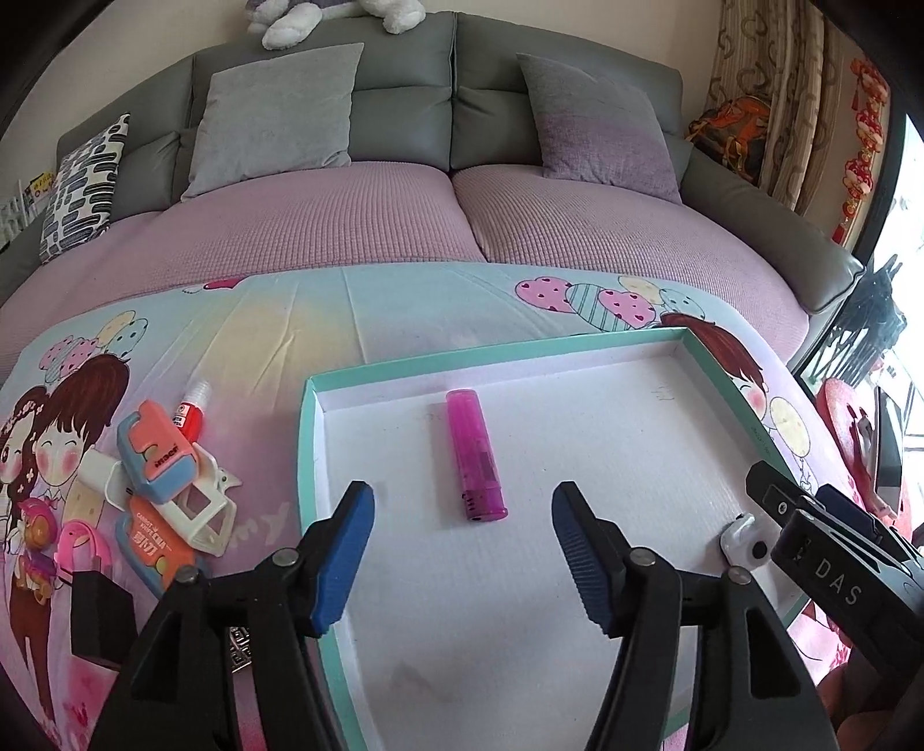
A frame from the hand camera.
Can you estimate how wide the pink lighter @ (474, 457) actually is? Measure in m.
0.020 m.
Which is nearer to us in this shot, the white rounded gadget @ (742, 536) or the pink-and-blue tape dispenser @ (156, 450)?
The pink-and-blue tape dispenser.
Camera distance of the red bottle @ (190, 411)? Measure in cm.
18.2 cm.
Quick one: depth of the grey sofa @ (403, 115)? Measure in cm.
64.9 cm.
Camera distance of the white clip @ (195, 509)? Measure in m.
0.139 m.
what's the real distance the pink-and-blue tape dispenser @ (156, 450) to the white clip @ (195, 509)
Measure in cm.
3.8 cm.
